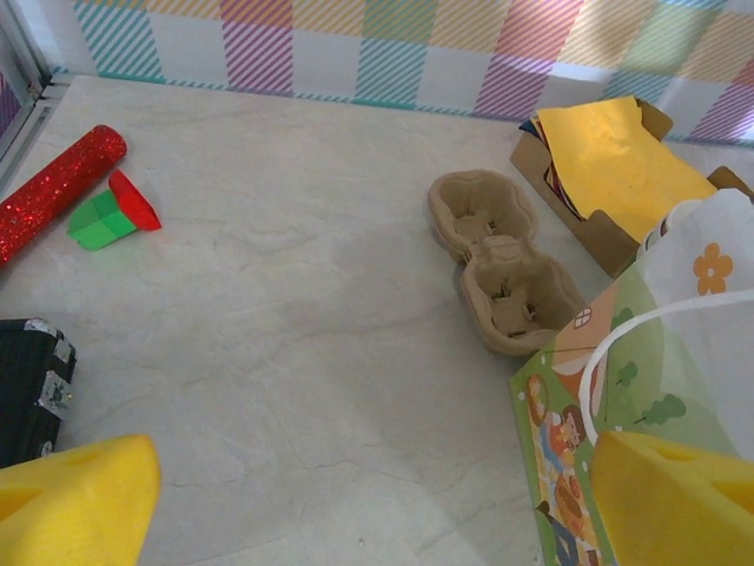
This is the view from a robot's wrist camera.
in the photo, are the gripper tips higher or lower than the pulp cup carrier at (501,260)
In the photo, the gripper tips appear lower than the pulp cup carrier at (501,260).
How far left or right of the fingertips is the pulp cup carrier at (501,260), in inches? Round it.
Lining my fingers up with the pulp cup carrier at (501,260) takes a sideways move of 5 in to the right.
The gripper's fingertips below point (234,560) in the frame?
No.
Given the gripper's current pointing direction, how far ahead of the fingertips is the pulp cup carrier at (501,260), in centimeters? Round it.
The fingertips would come level with the pulp cup carrier at (501,260) after a forward move of 34 cm.
